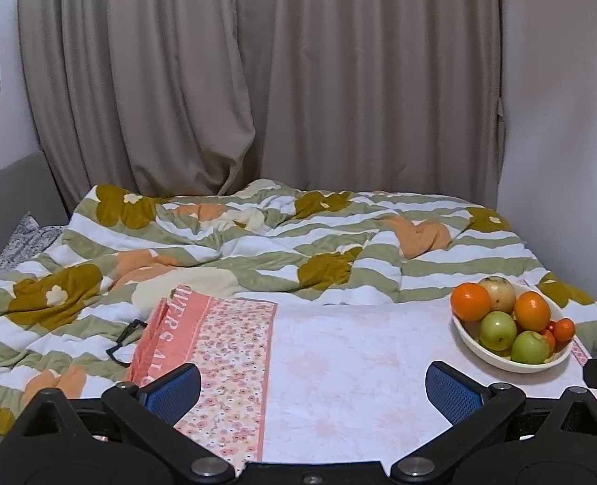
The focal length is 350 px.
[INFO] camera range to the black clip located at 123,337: 0.76 m
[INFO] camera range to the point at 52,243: 1.11 m
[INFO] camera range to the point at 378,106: 1.39 m
